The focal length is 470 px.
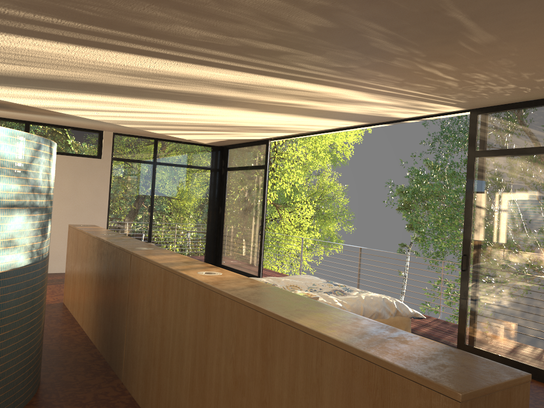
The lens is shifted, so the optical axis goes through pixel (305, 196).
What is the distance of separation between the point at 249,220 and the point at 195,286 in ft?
19.9

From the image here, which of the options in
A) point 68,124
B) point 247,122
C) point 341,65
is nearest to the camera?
point 341,65

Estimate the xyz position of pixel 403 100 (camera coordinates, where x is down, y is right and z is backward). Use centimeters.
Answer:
(-75, 76, -363)

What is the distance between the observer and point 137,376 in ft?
10.4

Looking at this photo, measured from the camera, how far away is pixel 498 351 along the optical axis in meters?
4.39

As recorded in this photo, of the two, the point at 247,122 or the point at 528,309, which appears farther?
the point at 247,122

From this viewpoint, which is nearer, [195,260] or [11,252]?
[11,252]

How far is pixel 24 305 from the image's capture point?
2.92m

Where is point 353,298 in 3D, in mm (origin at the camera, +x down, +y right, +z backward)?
(896, 428, -4132)

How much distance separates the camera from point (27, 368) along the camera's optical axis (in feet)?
9.86

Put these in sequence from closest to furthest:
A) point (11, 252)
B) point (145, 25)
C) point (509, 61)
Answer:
point (145, 25)
point (509, 61)
point (11, 252)

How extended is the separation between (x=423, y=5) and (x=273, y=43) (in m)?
0.55

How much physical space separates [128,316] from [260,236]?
474cm

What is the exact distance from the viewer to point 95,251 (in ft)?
14.8

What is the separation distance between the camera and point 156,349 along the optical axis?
289cm

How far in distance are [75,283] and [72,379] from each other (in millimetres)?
1993

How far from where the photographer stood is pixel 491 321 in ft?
14.7

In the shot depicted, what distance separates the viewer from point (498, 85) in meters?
3.13

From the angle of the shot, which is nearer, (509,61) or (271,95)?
(509,61)

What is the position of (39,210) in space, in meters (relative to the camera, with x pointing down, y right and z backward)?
(0.09, -1.71, -3.03)

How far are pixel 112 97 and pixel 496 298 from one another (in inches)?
147

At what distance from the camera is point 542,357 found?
4058mm

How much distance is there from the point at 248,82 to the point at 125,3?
1.25 m
